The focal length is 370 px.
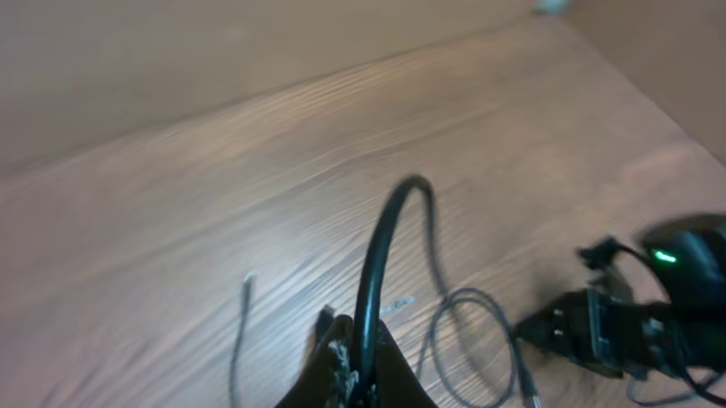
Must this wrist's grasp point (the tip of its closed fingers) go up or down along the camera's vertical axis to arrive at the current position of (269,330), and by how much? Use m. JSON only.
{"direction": "down", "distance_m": 0.100}

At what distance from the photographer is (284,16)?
1.526 ft

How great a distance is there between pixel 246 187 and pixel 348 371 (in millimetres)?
422

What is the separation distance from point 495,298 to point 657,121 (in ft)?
1.805

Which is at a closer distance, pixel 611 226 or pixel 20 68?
pixel 20 68

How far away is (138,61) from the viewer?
0.408 metres

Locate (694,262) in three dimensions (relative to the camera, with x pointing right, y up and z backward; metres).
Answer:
(0.259, -0.045, -0.286)

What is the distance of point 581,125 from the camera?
658 millimetres

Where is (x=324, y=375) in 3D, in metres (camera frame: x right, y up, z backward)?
(-0.007, -0.029, -0.063)

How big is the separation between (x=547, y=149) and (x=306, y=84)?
0.406m

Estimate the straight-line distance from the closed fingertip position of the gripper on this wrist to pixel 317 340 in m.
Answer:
0.326

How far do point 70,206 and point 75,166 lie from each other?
0.056 m

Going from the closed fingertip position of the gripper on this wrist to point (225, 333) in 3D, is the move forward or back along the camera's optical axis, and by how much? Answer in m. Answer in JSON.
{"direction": "forward", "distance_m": 0.287}

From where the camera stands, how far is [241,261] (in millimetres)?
422

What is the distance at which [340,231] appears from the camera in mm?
464

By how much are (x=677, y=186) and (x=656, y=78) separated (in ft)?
0.768

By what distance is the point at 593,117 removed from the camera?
0.675 m

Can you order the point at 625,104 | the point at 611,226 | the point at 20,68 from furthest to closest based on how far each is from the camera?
the point at 625,104 → the point at 611,226 → the point at 20,68

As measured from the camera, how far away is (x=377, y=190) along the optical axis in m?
0.503

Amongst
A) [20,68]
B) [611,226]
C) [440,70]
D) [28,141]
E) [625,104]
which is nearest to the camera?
[20,68]

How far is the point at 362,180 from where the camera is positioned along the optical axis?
50.7 cm

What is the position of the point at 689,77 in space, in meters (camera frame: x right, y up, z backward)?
(0.599, 0.236, -0.674)

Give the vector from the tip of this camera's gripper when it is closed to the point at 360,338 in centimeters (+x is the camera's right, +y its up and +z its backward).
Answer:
(0.0, 0.5, 1.7)

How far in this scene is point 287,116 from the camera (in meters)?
0.532

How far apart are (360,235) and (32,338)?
34.4 centimetres

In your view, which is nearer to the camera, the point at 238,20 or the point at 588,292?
the point at 588,292

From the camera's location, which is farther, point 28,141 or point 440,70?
point 440,70
